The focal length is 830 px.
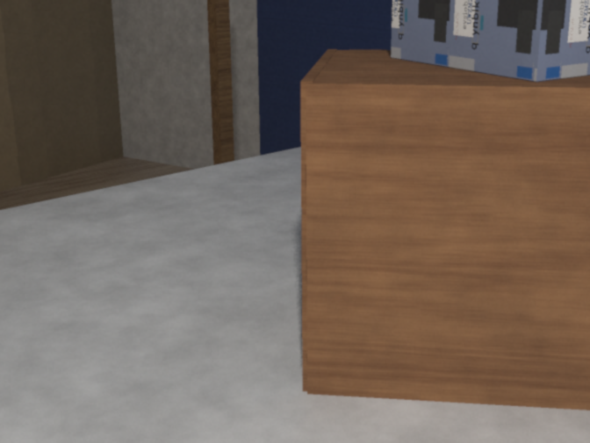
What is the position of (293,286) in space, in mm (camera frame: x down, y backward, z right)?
(67, -851, -1)

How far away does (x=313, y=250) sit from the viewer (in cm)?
60.6

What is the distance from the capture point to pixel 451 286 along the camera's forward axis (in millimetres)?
601

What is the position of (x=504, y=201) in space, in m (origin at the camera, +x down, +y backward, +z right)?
(-0.014, -0.576, 0.147)

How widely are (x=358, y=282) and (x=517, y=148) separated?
0.492 feet

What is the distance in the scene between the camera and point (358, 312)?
2.025 feet

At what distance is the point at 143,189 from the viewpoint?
1.197 m

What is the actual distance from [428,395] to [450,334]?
0.177ft

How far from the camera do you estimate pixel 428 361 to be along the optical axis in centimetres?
62.2

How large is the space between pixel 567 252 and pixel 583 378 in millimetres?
101

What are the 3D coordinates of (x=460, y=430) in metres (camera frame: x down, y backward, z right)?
(0.151, -0.594, 0.120)

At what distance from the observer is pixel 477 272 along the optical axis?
0.595 m

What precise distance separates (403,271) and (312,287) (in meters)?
0.069

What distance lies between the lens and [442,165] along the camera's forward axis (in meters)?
0.574

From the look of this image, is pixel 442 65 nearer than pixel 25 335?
Yes

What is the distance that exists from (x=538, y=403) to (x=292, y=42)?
130.8 cm

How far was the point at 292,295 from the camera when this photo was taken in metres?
0.827

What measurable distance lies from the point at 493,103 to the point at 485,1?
8.7 centimetres

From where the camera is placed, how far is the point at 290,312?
79.0 centimetres
